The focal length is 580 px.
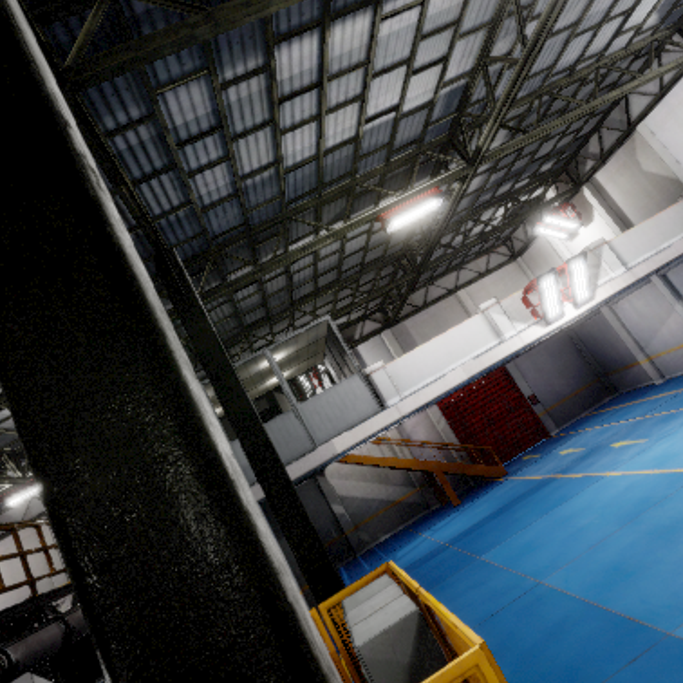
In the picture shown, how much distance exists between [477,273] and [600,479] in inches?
620

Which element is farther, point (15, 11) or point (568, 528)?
point (568, 528)

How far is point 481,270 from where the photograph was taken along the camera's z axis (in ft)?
98.1

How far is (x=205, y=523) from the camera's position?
1465mm

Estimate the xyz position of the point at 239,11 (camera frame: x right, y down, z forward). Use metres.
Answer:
(-1.10, -3.55, 5.77)

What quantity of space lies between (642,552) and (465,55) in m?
9.55

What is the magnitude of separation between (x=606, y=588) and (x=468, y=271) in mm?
21706

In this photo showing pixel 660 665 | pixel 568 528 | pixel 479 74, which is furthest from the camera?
pixel 568 528

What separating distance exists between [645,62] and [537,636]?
1625cm

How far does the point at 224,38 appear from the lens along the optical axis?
7.55 m

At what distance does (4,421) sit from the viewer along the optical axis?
16271 mm

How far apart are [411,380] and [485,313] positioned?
289cm

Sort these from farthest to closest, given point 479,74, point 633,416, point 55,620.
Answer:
1. point 633,416
2. point 479,74
3. point 55,620

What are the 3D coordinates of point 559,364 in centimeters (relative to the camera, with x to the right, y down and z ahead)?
(1052, 91, 2898)

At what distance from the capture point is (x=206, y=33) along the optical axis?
19.0 ft

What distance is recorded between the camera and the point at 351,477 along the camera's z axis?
27.2 m

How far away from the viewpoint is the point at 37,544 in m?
25.7

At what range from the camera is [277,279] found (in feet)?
57.6

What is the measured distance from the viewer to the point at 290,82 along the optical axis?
916 centimetres

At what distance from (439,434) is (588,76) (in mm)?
17002

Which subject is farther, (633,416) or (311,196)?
(633,416)

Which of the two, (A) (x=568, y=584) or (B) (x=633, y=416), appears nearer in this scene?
(A) (x=568, y=584)

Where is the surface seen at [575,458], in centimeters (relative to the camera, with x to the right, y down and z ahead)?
(772, 372, 2024)
